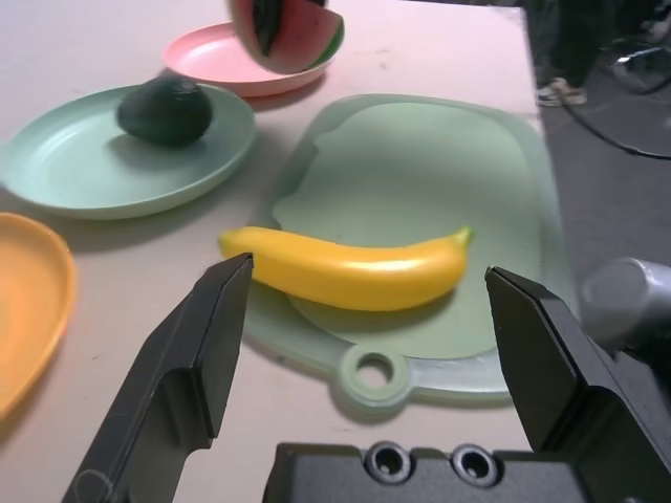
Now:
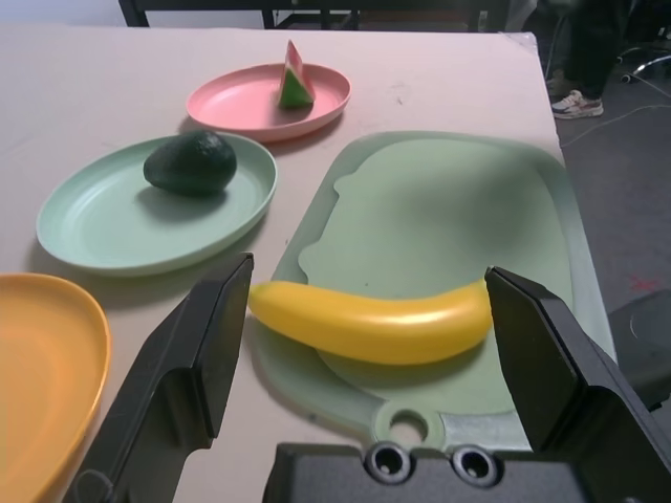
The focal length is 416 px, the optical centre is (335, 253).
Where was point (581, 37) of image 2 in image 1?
[569, 24]
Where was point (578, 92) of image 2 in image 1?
[562, 80]
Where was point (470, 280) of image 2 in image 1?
[443, 233]
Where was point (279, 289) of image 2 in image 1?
[253, 234]
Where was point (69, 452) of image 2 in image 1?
[28, 383]
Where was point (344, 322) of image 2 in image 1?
[316, 265]
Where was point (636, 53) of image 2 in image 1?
[620, 45]
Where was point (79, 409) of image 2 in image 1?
[40, 346]
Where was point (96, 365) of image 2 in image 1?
[60, 303]
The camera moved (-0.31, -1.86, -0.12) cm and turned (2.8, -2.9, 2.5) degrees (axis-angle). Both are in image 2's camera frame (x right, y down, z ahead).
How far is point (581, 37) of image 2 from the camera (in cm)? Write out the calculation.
Same point in image 1: (569, 24)
Lens distortion: small
Without the rotation = (569, 24) rotated by (-2.8, 2.9, -2.5) degrees = (581, 33)
Parallax in y = 33 - 37 = -4 px, too small to triangulate
Estimated depth ≈ 189.5 cm
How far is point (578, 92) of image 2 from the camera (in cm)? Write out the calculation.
Same point in image 1: (562, 80)
Lens distortion: small
Without the rotation = (562, 80) rotated by (-2.8, 2.9, -2.5) degrees = (578, 89)
Parallax in y = 89 - 92 = -3 px, too small to triangulate
Estimated depth ≈ 200.7 cm
